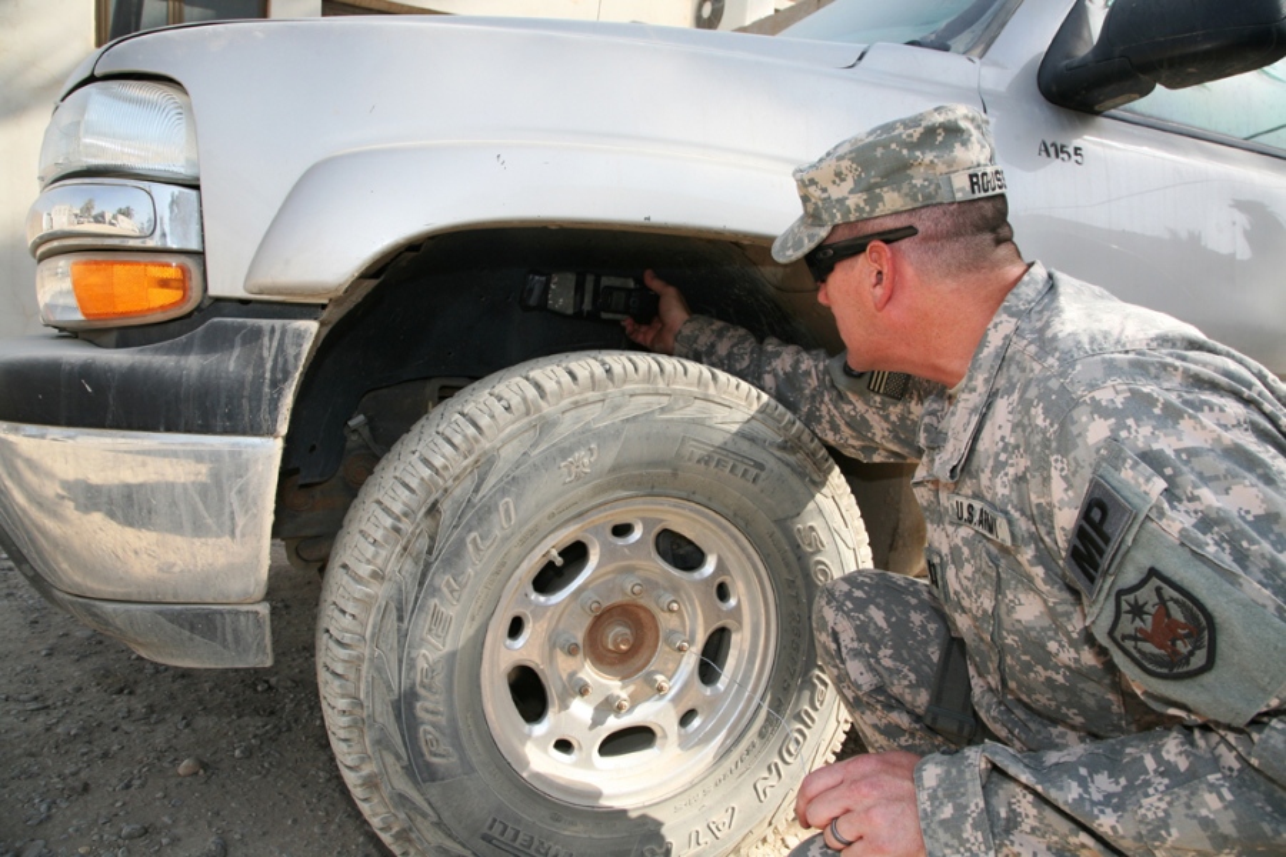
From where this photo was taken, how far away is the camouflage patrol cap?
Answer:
1.41 m
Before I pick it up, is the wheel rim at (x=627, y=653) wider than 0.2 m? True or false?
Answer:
true
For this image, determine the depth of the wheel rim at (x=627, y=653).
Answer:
1.63 m
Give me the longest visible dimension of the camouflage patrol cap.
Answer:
0.27 m
